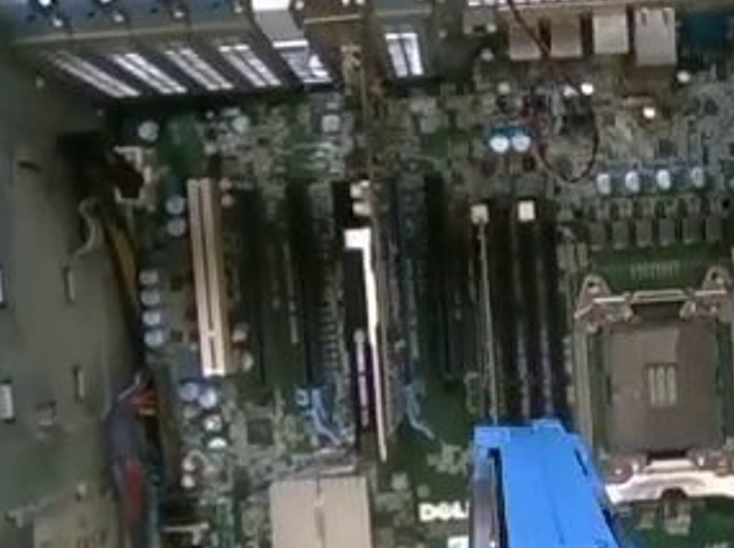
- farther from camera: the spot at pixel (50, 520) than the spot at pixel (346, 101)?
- no
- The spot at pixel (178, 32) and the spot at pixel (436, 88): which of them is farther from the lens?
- the spot at pixel (436, 88)
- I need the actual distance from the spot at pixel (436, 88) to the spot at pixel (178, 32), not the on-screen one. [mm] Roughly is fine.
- 138 mm
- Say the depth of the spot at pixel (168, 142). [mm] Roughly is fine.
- 473 mm
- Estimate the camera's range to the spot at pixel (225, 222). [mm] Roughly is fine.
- 469 mm
